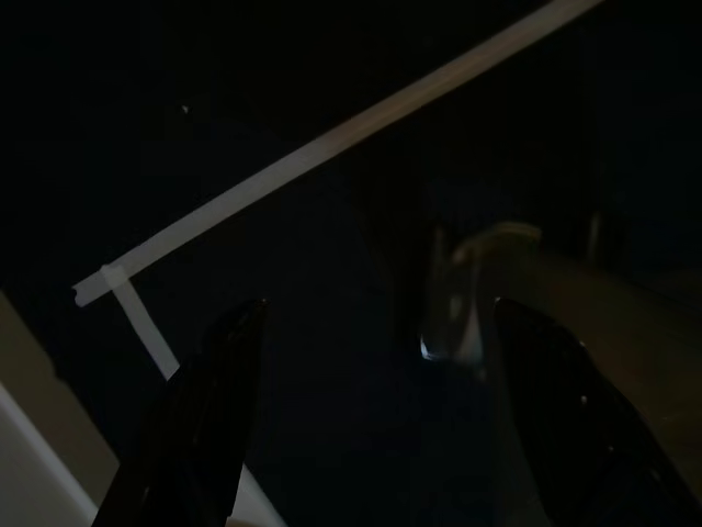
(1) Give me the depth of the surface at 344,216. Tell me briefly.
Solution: In this image, the depth of the surface at 344,216 is roughly 23.6 in.
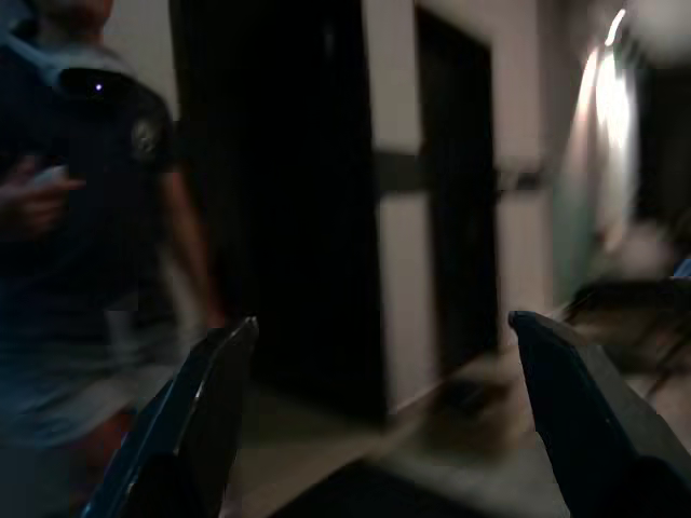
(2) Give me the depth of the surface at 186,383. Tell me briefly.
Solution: In this image, the depth of the surface at 186,383 is roughly 3.1 in.
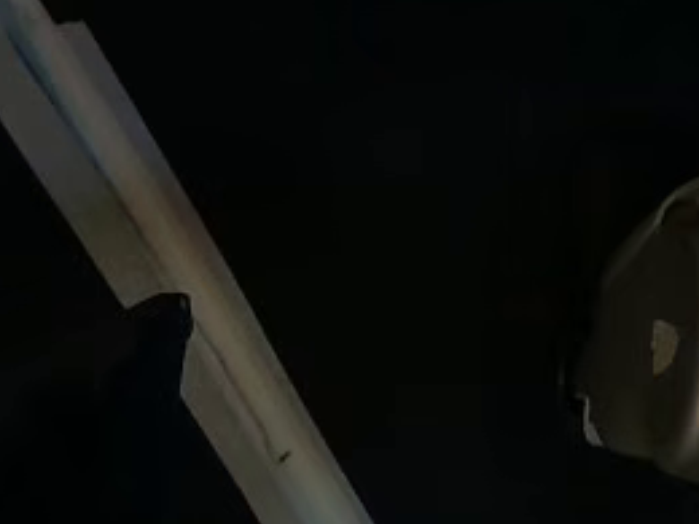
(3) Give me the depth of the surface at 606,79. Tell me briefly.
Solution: In this image, the depth of the surface at 606,79 is roughly 23.0 in.
